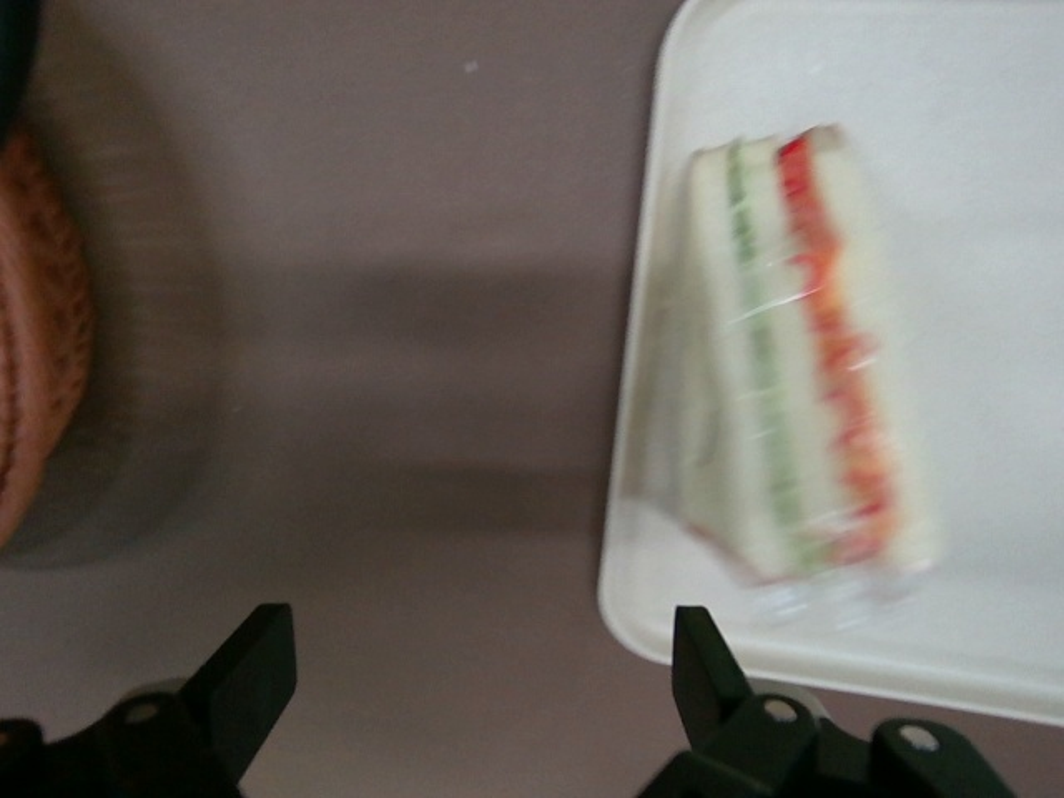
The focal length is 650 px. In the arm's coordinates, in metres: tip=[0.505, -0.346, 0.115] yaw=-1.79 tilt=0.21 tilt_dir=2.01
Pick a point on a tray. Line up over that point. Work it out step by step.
Tray: pixel (980, 133)
Where the gripper would land: (551, 452)
Gap right in the image: about 0.145 m
Gap up in the image: about 0.120 m
Image right, in the arm's axes = (cos(yaw), sin(yaw)) = (cos(-1.79), sin(-1.79)) = (-0.217, -0.976)
Image up, in the arm's axes = (-sin(yaw), cos(yaw)) = (0.976, -0.217)
Move = gap right * image right + gap up * image up = 0.145 * (-0.217, -0.976) + 0.120 * (0.976, -0.217) = (0.086, -0.168) m
Goal = tip + move = (0.505, -0.346) + (0.086, -0.168) = (0.591, -0.514) m
Distance to move = sqrt(0.086^2 + (-0.168)^2) = 0.189 m
Already lined up (within 0.02 m)? 0.189 >= 0.02, so no
